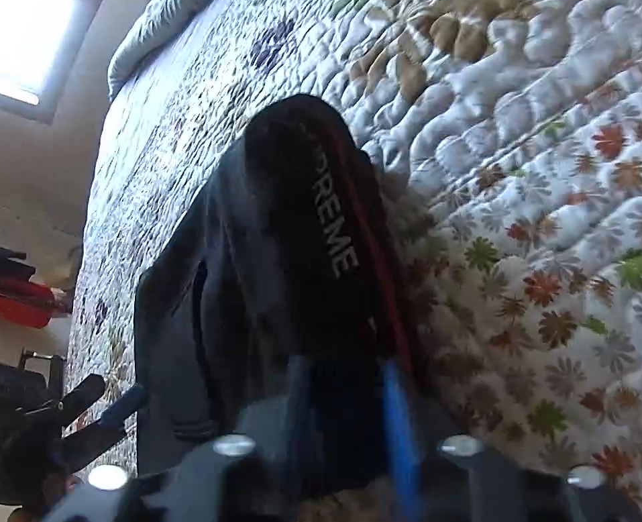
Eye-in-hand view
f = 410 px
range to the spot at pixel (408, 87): 19.3 cm
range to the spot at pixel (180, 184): 45.7 cm
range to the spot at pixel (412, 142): 18.6 cm
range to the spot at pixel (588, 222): 11.8 cm
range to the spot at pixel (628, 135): 10.9 cm
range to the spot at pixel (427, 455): 7.2 cm
